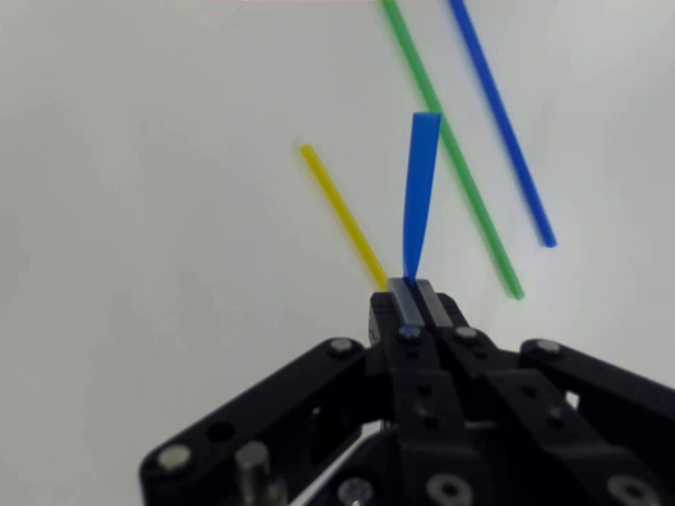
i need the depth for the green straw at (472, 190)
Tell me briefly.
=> I'd estimate 0.357 m.
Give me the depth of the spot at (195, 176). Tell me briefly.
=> About 0.294 m.
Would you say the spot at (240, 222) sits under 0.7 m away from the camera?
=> Yes
